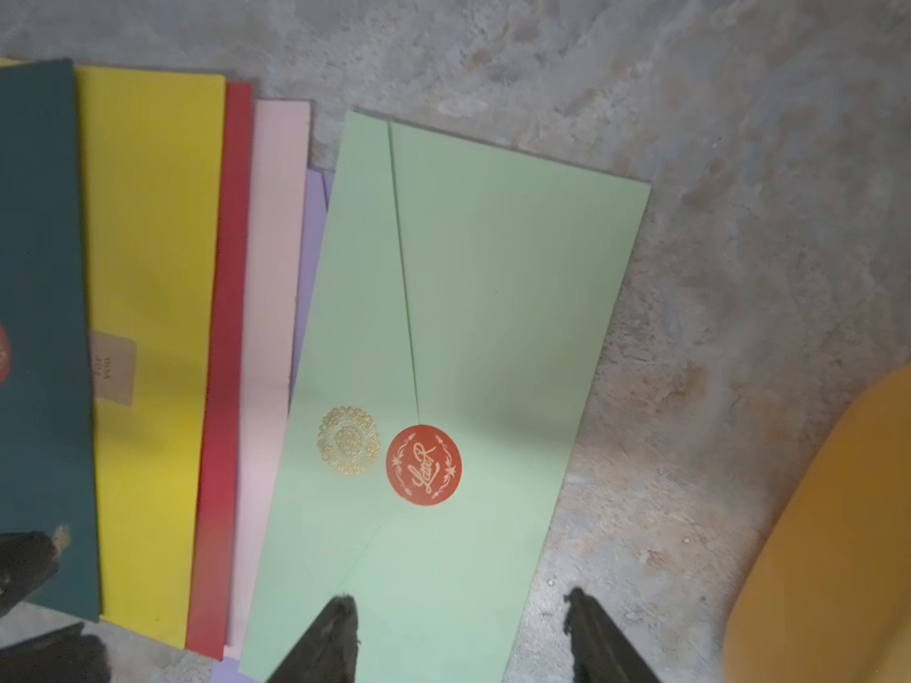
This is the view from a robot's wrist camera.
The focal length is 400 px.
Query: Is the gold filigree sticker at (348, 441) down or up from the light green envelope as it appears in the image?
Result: down
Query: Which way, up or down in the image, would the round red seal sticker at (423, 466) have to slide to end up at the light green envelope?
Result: up
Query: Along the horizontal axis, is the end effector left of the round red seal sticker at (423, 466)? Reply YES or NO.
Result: NO
